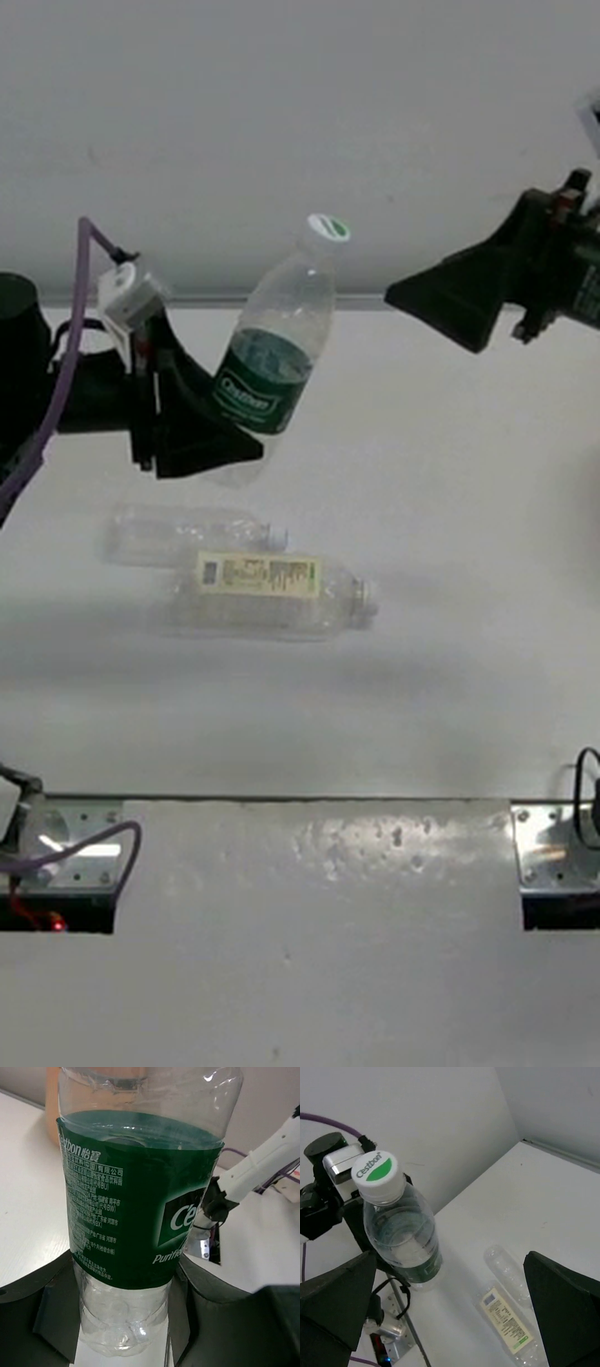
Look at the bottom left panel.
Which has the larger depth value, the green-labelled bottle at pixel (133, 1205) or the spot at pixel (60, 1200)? spot at pixel (60, 1200)
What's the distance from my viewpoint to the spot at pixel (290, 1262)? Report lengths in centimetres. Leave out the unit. 77.8
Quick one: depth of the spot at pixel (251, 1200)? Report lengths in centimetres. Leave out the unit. 88.4
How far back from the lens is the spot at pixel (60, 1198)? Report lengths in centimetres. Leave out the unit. 58.1
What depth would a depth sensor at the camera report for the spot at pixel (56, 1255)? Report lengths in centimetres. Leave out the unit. 50.3
